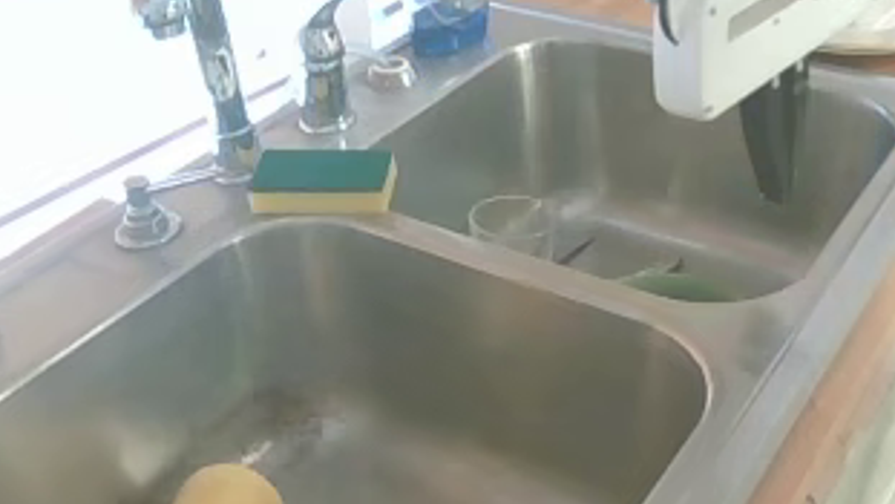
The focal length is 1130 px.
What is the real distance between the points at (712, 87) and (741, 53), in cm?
3.1
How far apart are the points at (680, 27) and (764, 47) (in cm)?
7.3
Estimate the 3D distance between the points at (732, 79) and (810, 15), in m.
0.086
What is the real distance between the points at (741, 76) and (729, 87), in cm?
1.2
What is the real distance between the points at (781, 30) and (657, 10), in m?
0.101
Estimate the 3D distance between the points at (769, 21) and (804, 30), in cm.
4.1
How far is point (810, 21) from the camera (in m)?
0.709
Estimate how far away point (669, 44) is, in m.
0.641
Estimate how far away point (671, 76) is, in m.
0.648
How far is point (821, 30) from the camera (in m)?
0.722
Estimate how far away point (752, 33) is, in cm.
66.6
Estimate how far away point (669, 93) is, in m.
0.655
